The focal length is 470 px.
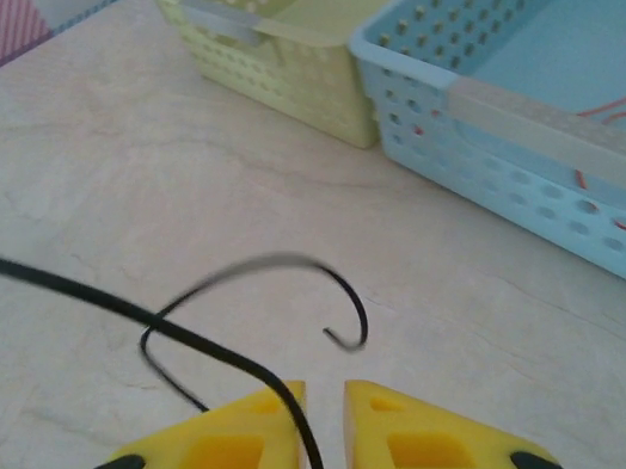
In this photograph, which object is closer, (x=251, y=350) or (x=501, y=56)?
(x=251, y=350)

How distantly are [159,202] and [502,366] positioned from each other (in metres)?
0.230

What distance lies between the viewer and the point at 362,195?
0.907 ft

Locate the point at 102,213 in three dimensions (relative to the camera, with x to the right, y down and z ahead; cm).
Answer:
(-14.4, -1.5, 32.1)

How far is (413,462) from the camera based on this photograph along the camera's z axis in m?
0.072

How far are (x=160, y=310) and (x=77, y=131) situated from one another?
217mm

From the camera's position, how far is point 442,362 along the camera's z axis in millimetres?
207

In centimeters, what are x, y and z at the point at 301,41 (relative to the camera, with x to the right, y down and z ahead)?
(-0.6, -9.9, 23.8)

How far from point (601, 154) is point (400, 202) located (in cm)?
12.3

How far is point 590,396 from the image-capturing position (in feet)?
0.606

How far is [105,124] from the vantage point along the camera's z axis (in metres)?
0.388

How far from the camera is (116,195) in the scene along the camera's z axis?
329 millimetres

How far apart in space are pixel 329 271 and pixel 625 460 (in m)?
0.143

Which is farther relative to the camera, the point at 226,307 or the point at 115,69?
the point at 115,69

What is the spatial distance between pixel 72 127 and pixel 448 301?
34.5 cm

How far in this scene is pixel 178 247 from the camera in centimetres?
28.5

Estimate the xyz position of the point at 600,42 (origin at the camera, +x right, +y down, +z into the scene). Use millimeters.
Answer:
(189, -127, 303)

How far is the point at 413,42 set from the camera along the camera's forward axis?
255 millimetres

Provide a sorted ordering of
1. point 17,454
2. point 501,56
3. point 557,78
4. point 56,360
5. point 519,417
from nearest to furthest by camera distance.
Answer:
point 519,417 < point 17,454 < point 56,360 < point 557,78 < point 501,56

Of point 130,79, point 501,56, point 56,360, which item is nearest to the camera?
point 56,360

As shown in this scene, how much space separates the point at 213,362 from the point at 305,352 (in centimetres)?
4.7

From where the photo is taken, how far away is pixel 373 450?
65 millimetres

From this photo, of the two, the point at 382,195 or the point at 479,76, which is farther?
the point at 479,76
